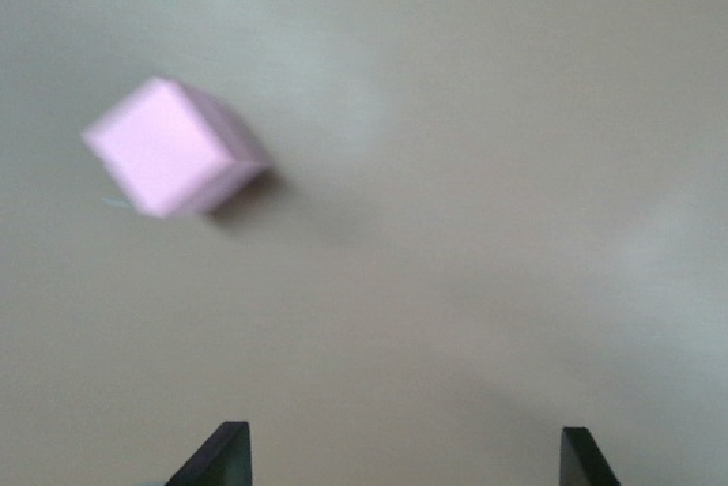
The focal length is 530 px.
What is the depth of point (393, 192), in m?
0.371
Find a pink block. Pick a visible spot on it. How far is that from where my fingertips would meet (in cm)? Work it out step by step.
Where the fingertips would meet: at (406, 453), depth: about 16.4 cm
Pink block: at (173, 149), depth: about 30.7 cm
Forward = object depth - fingertip depth = 30.7 - 16.4 = 14.3 cm
Right of the fingertips: about -14.6 cm
Down from the fingertips: about -12.4 cm
Total distance = sqrt(forward^2 + right^2 + down^2) = sqrt(14.3^2 + (-14.6)^2 + (-12.4)^2) = 23.9 cm
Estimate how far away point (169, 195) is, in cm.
31.1
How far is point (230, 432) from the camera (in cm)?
14.0
